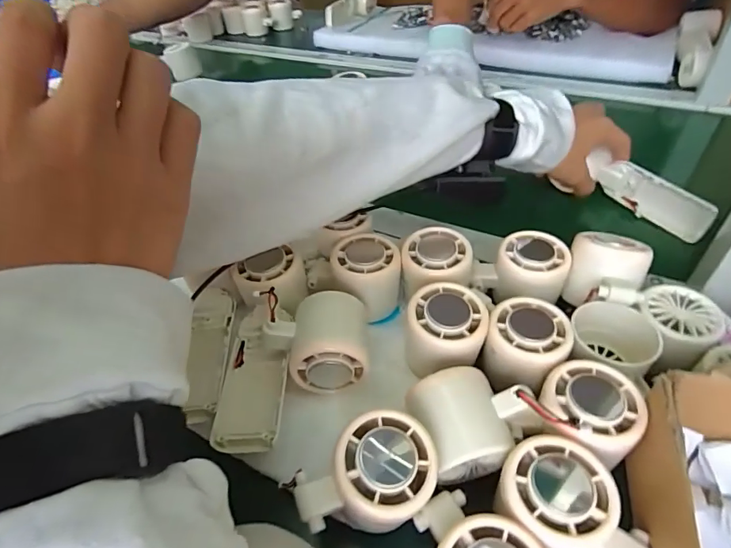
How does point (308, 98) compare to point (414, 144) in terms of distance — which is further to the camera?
point (414, 144)

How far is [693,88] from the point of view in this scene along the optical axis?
2.121 feet

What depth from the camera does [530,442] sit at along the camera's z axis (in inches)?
9.53

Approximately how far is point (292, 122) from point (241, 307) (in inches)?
6.94

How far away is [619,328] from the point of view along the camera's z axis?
327 millimetres

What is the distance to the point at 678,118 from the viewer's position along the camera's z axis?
676 millimetres

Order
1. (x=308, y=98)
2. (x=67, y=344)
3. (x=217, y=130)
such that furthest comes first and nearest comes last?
1. (x=308, y=98)
2. (x=217, y=130)
3. (x=67, y=344)

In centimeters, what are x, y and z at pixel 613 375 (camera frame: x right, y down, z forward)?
(15.2, 6.2, 26.7)

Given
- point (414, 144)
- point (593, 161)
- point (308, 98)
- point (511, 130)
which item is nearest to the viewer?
point (308, 98)

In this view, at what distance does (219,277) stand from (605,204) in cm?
41.5

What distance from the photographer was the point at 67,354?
14.8 centimetres

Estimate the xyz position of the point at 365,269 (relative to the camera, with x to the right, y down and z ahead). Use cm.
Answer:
(0.0, -0.4, 33.3)

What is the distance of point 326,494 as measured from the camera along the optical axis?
23.7cm

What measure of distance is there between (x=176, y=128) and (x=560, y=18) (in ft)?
2.72

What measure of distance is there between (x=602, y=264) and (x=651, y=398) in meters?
0.10

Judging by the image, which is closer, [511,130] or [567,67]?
[511,130]

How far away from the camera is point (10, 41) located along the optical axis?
0.15 m

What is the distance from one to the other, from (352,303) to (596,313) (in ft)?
0.61

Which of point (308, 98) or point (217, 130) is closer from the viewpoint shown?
point (217, 130)

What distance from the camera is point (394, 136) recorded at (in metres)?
0.31

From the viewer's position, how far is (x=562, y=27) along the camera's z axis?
0.78 m

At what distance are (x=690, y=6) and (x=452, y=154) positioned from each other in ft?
2.42

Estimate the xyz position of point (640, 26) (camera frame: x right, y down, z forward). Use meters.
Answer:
(0.492, -0.442, 0.778)
